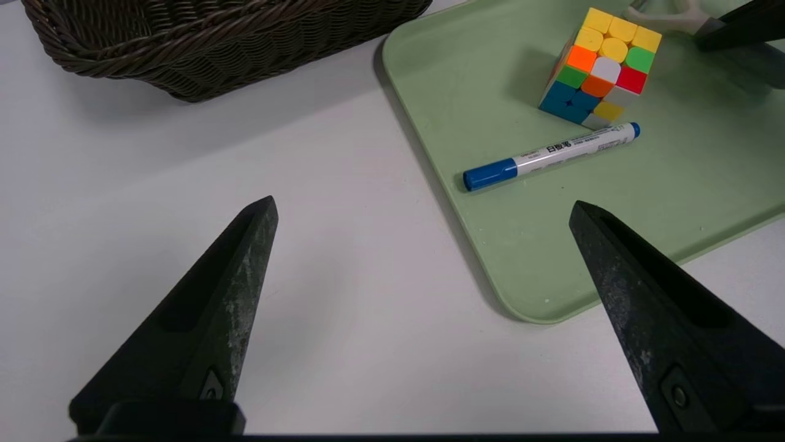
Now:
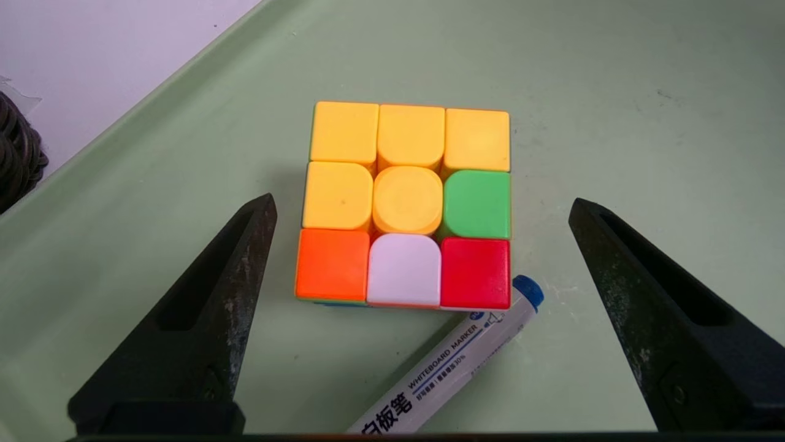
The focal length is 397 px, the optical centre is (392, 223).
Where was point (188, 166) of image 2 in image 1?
[489, 31]
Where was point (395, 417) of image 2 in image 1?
[562, 147]
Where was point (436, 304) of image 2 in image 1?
[614, 83]
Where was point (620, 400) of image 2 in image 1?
[657, 194]
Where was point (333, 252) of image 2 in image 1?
[582, 55]
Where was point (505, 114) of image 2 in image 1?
[659, 35]
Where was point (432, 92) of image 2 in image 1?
hidden
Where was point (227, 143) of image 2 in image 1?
[509, 28]
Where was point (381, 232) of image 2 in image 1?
[600, 55]
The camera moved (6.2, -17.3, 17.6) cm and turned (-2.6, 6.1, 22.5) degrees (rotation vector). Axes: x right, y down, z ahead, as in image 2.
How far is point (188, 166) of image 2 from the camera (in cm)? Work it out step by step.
Match in image 1: (489, 31)
Lens distortion: small
Corrected for the turn = (489, 31) rotated by (2.6, -6.1, -22.5) degrees = (363, -4)
Shift in x = 363 − 188 = 175 px
Pixels from centre = 363 − 392 = -29 px
Depth = (focal length × move right − pixels from centre × move ahead) ÷ shift = (397 × 6.2 − (-29) × 17.6) ÷ 175 = (2461.4 − (-510.4)) ÷ 175 = 2971.8 ÷ 175 = 17.0 cm
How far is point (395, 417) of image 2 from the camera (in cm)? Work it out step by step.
Match in image 1: (562, 147)
Lens distortion: small
Corrected for the turn = (562, 147) rotated by (2.6, -6.1, -22.5) degrees = (473, 81)
Shift in y = 81 − 417 = -336 px
Pixels from centre = 81 − 223 = -142 px
Depth = (focal length × move down − pixels from centre × move ahead) ÷ shift = (397 × (-17.3) − (-142) × 17.6) ÷ (-336) = (-6868.1 − (-2499.2)) ÷ (-336) = -4368.9 ÷ (-336) = 13.0 cm
